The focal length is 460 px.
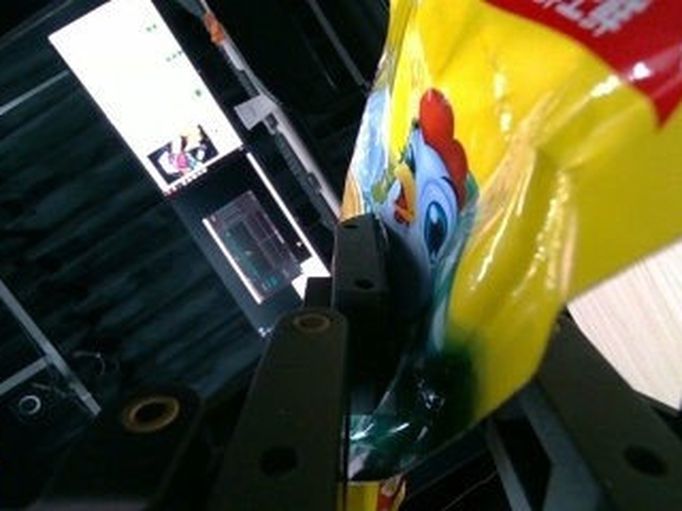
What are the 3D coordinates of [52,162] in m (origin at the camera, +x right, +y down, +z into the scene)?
(-1.342, -0.432, 2.213)

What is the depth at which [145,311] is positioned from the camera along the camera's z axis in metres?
2.25

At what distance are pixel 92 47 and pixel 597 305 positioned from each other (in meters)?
1.87

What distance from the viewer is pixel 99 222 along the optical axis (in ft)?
7.29

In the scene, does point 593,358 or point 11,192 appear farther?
point 11,192

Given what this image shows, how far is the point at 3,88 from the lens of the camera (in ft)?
7.22

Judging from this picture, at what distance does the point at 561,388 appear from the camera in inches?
2.43

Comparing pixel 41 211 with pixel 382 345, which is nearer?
pixel 382 345

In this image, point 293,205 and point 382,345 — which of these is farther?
point 293,205

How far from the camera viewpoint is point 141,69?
1731 mm

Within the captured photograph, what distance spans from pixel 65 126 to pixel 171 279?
86.2cm

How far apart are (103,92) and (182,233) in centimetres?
70.9

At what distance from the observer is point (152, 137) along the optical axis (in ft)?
5.85

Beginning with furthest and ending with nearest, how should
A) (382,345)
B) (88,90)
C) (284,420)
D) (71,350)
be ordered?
(71,350) > (88,90) > (382,345) > (284,420)

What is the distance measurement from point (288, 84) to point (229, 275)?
85.5 cm

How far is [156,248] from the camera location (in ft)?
7.33

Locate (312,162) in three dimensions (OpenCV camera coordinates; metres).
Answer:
(-0.086, -0.284, 1.421)

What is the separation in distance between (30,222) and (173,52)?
1.13 m

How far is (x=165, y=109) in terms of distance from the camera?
69.54 inches

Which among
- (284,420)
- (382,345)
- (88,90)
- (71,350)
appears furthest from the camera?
(71,350)

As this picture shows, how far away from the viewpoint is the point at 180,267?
7.354ft

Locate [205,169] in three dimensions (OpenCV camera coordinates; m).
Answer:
(-0.520, -0.334, 1.815)

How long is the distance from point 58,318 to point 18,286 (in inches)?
9.17
